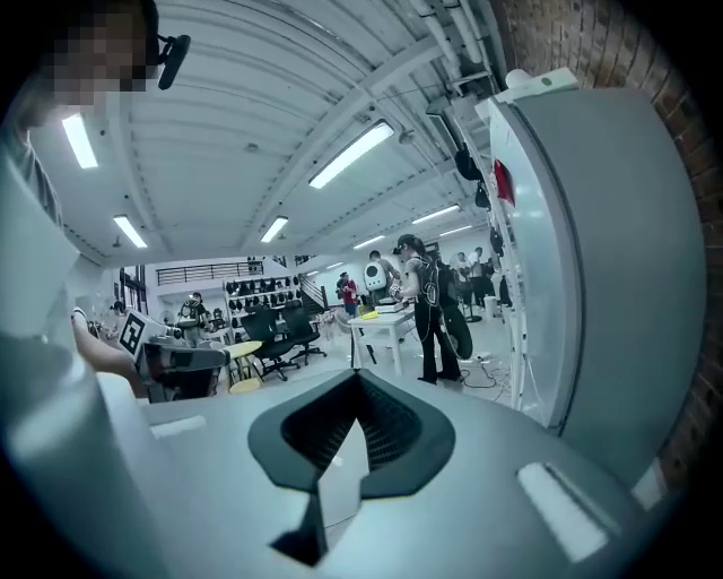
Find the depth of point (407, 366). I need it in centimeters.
About 205.2 centimeters
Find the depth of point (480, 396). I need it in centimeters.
About 116.4 centimeters
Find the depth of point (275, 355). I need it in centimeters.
About 227.0 centimeters
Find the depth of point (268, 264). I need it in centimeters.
About 456.7 centimeters
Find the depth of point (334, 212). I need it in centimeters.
About 362.9 centimeters
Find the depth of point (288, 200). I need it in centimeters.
About 273.6 centimeters
